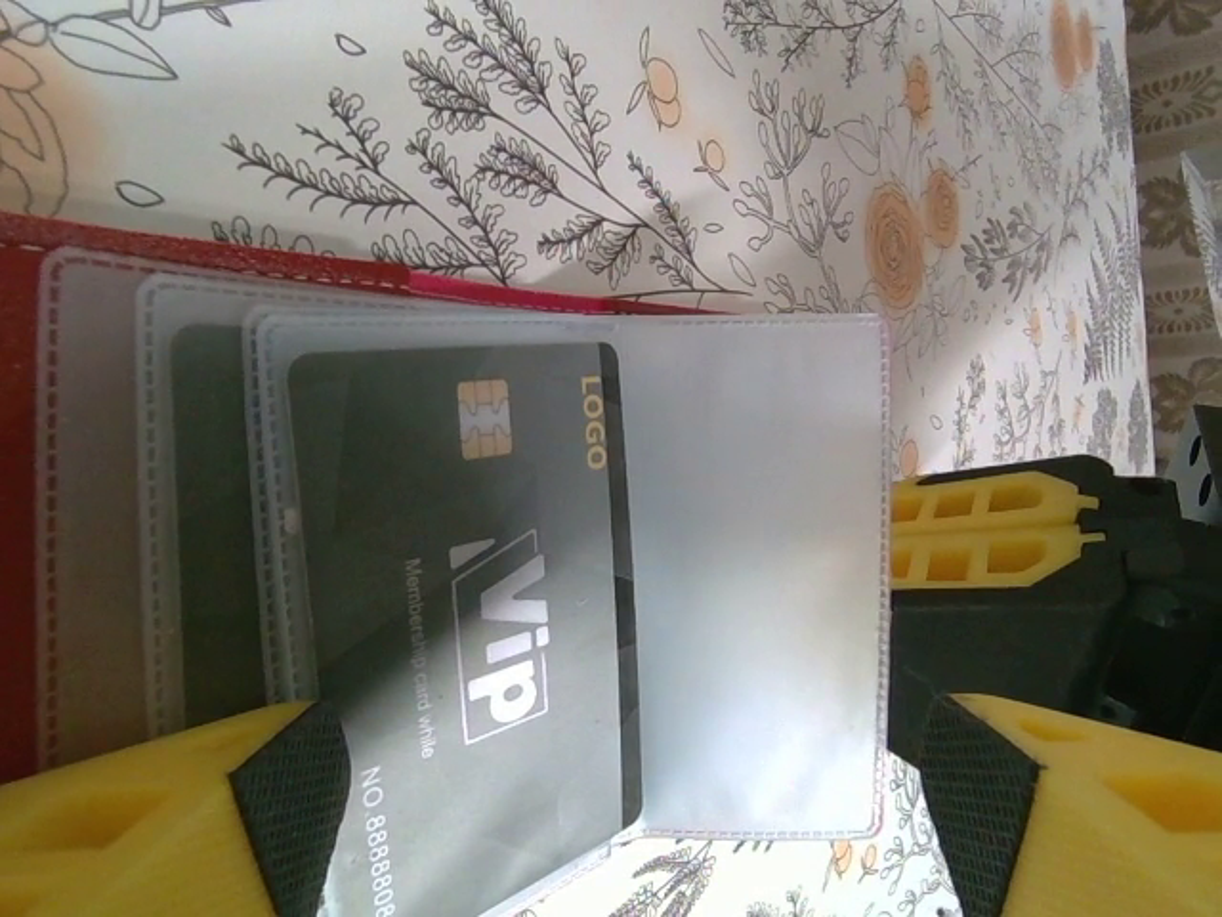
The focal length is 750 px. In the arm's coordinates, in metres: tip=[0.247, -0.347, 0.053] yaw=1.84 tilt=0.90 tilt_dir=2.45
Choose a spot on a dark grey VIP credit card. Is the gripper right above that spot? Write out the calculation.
Dark grey VIP credit card: at (478, 554)
Going straight down, the gripper lands at: (520, 695)
Error right in the picture ~ -0.007 m
Error up in the picture ~ 0.022 m
Picture right, in the arm's axes = (cos(yaw), sin(yaw)) = (cos(1.84), sin(1.84)) = (-0.266, 0.964)
Picture up, in the arm's axes = (-sin(yaw), cos(yaw)) = (-0.964, -0.266)
Move = error right * picture right + error up * picture up = -0.007 * (-0.266, 0.964) + 0.022 * (-0.964, -0.266) = (-0.019, -0.013) m
New position = tip + move = (0.247, -0.347) + (-0.019, -0.013) = (0.228, -0.360) m
Distance to move = sqrt((-0.019)**2 + (-0.013)**2) = 0.023 m
Lined up (within 0.02 m)? 0.023 >= 0.02, so no
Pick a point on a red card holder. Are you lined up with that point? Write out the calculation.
Red card holder: at (29, 478)
Going straight down, the gripper lands at: (520, 695)
Error right in the picture ~ -0.057 m
Error up in the picture ~ 0.033 m
Picture right, in the arm's axes = (cos(yaw), sin(yaw)) = (cos(1.84), sin(1.84)) = (-0.266, 0.964)
Picture up, in the arm's axes = (-sin(yaw), cos(yaw)) = (-0.964, -0.266)
Move = error right * picture right + error up * picture up = -0.057 * (-0.266, 0.964) + 0.033 * (-0.964, -0.266) = (-0.017, -0.064) m
New position = tip + move = (0.247, -0.347) + (-0.017, -0.064) = (0.230, -0.411) m
Distance to move = sqrt((-0.017)**2 + (-0.064)**2) = 0.066 m
Lined up (within 0.02 m)? 0.066 >= 0.02, so no
